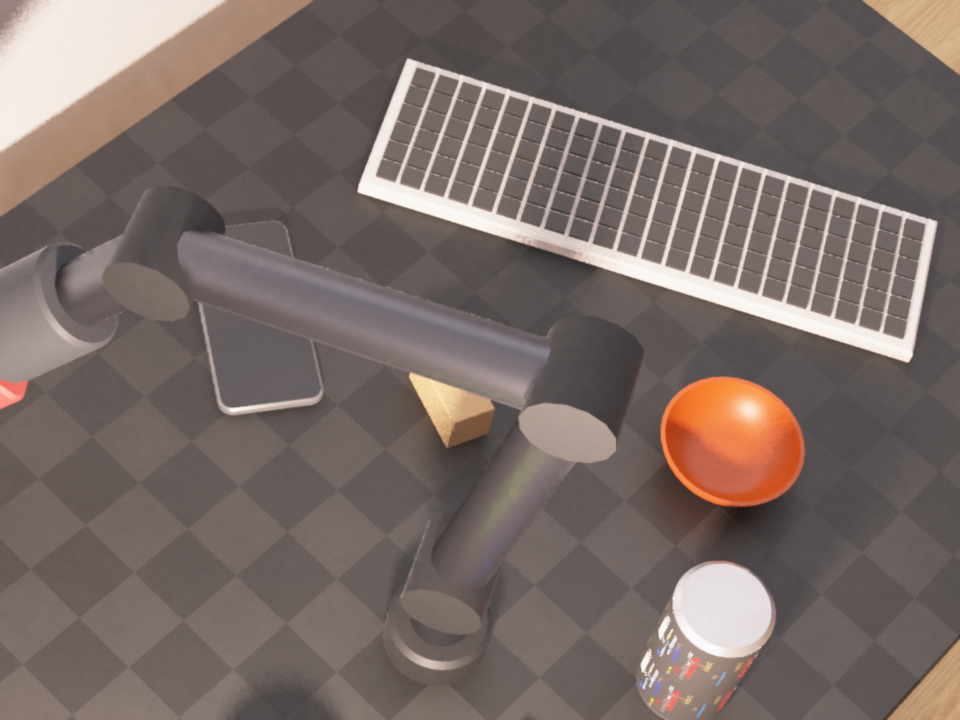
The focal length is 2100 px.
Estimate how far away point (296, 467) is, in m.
1.46
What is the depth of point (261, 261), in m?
1.17
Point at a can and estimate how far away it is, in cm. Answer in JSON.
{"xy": [705, 641], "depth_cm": 129.9}
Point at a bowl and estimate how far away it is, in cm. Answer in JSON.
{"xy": [732, 442], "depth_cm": 151.6}
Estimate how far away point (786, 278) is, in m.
1.58
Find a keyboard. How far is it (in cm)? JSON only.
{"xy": [653, 209], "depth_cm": 160.2}
